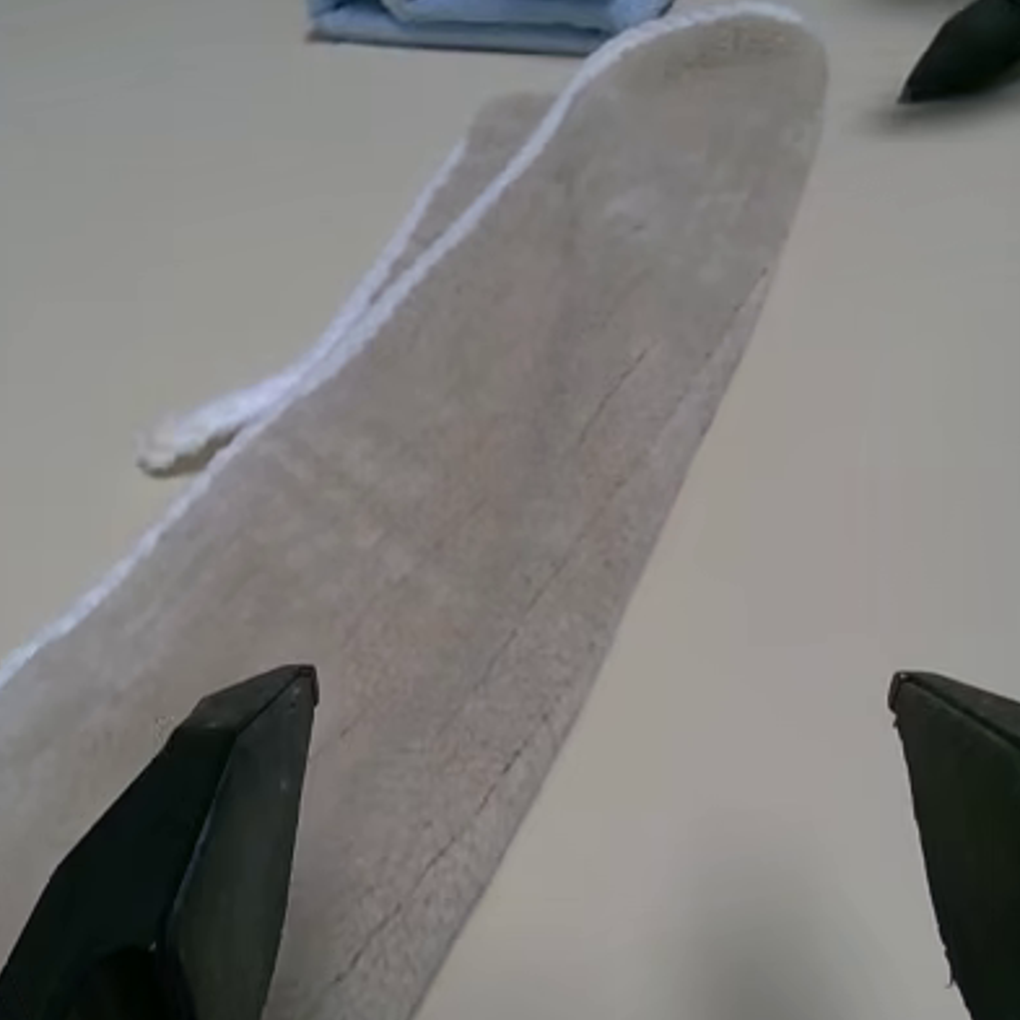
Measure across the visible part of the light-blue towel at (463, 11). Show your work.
Actual size ≈ 16.0 cm
Edges: (312, 11), (663, 11)
Apparent size = 663 - 312 = 351 px
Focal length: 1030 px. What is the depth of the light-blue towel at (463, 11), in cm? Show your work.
Depth = focal length * actual size / apparent size = 1030 * 16.0 / 351 = 47.0 cm
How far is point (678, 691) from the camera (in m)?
0.22
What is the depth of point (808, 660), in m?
0.23
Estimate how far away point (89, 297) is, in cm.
35.9
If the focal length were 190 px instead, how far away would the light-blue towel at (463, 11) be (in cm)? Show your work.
Depth = focal length * actual size / apparent size = 190 * 16.0 / 351 = 8.7 cm
